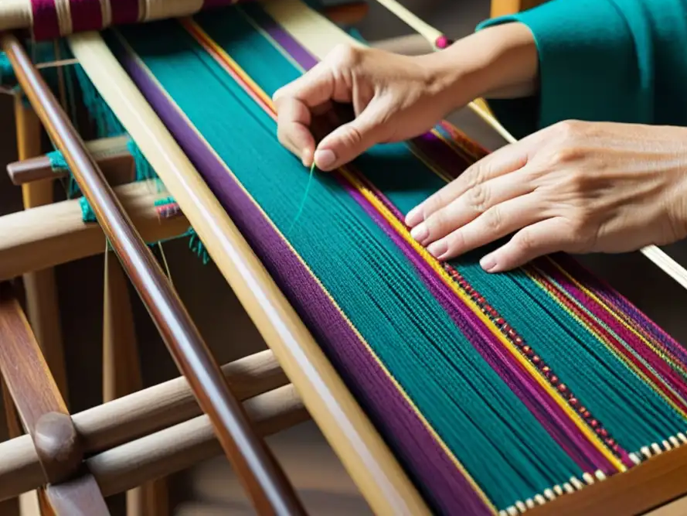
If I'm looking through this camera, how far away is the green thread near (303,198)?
1.21 m
